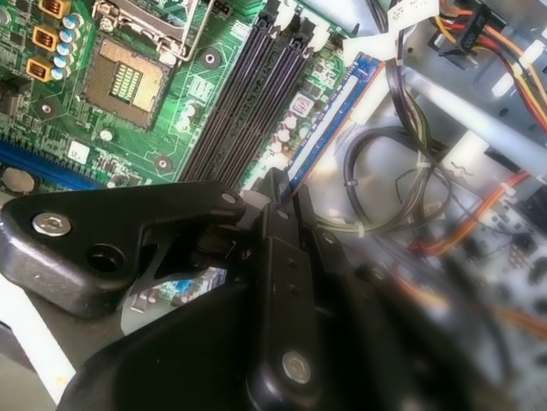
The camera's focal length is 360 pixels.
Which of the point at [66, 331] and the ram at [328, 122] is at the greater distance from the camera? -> The ram at [328, 122], I'd say.
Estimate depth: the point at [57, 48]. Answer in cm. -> Maybe 18.9 centimeters.
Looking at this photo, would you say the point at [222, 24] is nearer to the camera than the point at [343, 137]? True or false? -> True
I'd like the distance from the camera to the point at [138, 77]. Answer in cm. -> The camera is 20.5 centimeters from the point at [138, 77].
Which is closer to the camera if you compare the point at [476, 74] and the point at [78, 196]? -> The point at [78, 196], it seems.
